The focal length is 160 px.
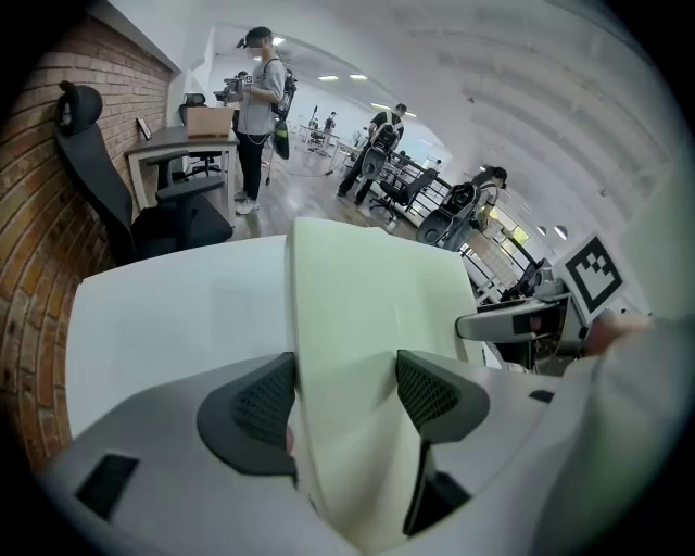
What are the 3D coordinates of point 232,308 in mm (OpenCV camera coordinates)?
(-167, 50, 213)

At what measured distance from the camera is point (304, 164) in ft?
10.67

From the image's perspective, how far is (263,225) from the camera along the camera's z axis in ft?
4.97

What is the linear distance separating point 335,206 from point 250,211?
3.929 ft

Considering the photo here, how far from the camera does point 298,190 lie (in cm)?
226.7

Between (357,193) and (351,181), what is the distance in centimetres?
23.4

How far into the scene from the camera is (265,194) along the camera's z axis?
189.2 cm

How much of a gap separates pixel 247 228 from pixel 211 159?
136.2cm

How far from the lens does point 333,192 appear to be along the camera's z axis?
265.2 cm

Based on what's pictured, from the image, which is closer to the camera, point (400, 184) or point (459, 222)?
point (459, 222)

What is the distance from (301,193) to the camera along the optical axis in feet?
7.31

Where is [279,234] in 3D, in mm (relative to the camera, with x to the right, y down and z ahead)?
(-648, -404, 1517)

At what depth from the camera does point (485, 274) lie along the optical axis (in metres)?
2.22

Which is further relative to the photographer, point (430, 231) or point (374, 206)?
point (374, 206)

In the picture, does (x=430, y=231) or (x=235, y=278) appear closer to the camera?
(x=235, y=278)

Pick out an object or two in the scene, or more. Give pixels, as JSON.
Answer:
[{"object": "box", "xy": [206, 126]}, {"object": "board", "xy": [369, 292]}, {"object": "black office chair", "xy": [98, 163]}]

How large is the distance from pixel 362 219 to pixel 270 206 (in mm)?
1260

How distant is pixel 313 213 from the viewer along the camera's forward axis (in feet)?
6.49
